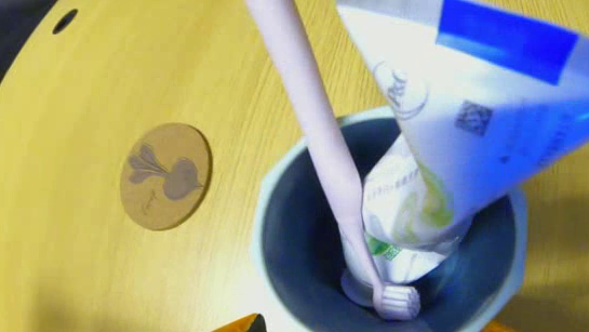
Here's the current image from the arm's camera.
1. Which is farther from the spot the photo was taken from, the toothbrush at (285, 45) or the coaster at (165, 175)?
The coaster
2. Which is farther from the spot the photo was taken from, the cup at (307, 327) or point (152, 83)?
Point (152, 83)
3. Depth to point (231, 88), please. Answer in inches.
10.0 in
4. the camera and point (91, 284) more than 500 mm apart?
No
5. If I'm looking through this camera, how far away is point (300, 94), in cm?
9.1 cm
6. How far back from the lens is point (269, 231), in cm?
10.4 cm
